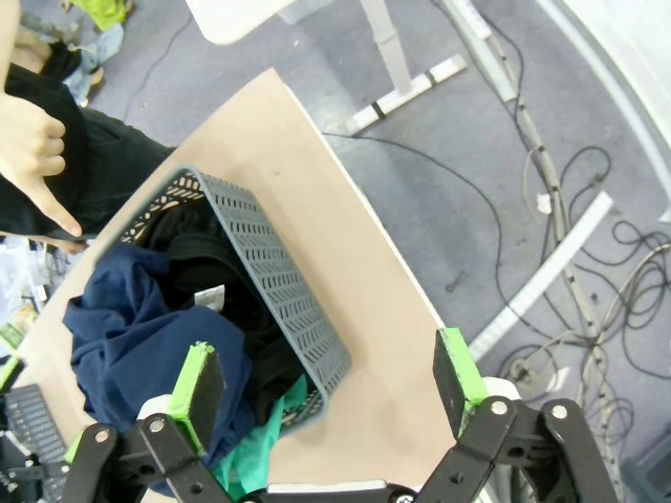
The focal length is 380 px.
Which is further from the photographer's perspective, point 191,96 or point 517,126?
point 191,96

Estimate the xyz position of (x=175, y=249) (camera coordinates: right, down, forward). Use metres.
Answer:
(-0.160, -0.010, 0.359)

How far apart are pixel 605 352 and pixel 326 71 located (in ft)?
4.871

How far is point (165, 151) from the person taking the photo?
0.891 meters

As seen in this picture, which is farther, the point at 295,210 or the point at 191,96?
the point at 191,96

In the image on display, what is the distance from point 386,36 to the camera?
0.849 m

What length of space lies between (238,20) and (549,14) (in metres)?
1.288

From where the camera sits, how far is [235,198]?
0.427 metres

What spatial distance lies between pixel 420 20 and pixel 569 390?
4.896 ft

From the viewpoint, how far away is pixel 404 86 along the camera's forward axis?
1.181 meters

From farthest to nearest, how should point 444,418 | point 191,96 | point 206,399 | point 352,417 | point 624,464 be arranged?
1. point 191,96
2. point 624,464
3. point 352,417
4. point 444,418
5. point 206,399

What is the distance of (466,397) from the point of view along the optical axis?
0.327 ft

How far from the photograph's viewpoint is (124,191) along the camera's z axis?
0.754m

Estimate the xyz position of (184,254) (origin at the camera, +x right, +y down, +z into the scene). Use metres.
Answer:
(-0.149, -0.006, 0.356)

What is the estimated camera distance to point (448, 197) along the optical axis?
1.257m

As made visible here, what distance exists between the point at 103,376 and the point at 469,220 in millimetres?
1197

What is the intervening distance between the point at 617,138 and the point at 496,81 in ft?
1.630

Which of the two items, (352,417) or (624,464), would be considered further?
(624,464)

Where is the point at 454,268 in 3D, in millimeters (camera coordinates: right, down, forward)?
(404, 29, 1258)

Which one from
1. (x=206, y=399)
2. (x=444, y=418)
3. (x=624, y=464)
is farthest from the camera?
(x=624, y=464)

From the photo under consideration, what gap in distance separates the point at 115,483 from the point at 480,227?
128.5cm

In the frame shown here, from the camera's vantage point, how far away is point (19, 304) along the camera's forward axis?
194.0cm

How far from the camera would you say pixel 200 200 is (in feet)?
1.344
